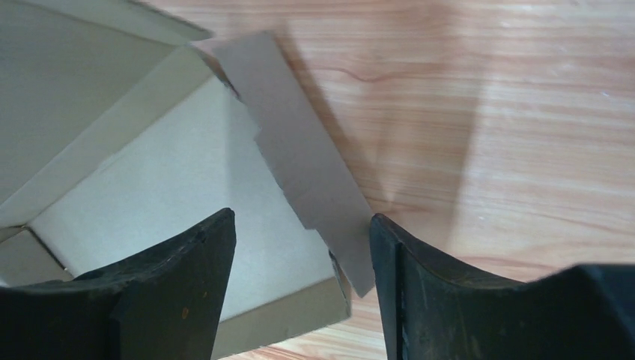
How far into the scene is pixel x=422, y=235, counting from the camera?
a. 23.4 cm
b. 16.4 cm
b

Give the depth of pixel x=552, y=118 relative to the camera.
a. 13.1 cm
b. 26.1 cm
a

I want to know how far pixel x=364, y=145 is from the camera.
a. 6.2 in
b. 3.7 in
a

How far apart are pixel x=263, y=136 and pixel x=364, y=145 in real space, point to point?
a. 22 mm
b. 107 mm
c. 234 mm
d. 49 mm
d

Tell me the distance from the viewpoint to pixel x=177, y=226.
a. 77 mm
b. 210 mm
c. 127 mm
b

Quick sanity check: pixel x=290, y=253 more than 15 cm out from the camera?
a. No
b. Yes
b

